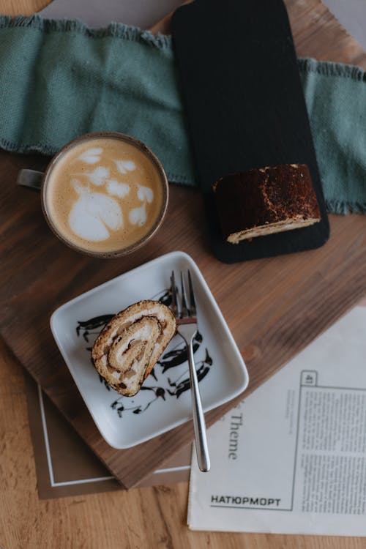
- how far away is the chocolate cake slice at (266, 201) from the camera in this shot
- ~66.0 centimeters
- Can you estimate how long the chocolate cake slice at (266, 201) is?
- ~8.3 centimeters
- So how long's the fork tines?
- ~4.1 centimeters
